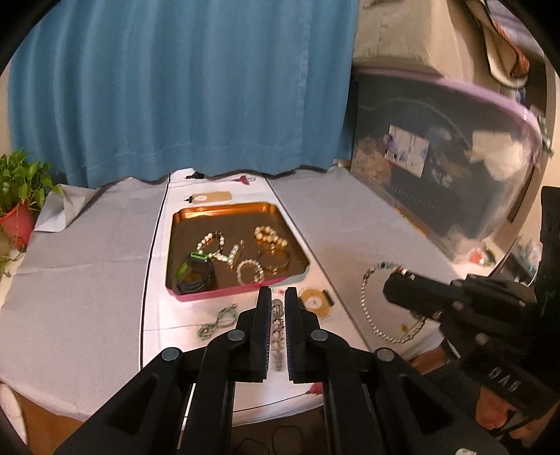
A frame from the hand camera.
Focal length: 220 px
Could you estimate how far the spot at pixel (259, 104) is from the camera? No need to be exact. Depth: 54 centimeters.
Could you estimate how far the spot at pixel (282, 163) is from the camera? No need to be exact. Depth: 65 centimeters.
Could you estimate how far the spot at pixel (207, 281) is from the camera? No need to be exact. Depth: 33 centimeters.
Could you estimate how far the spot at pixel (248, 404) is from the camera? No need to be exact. Depth: 20 centimeters.
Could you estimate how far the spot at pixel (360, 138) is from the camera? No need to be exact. Depth: 70 centimeters.
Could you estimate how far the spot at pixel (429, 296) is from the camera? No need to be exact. Depth: 10 centimeters.
